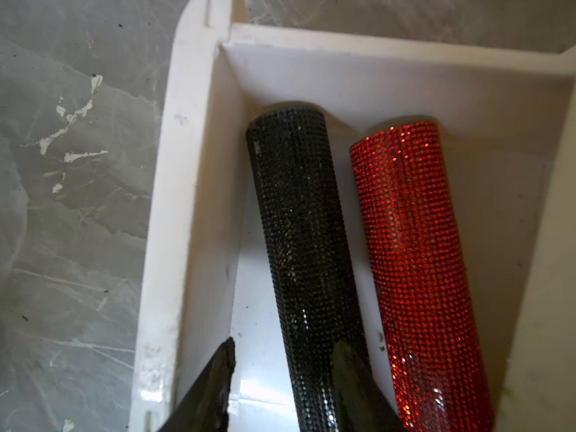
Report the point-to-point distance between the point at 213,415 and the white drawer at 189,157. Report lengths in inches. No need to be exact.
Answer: 3 inches.
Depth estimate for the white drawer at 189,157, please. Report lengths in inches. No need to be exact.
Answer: 3 inches.
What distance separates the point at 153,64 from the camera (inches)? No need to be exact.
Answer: 6 inches.
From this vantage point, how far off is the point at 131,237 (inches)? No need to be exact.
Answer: 6 inches.
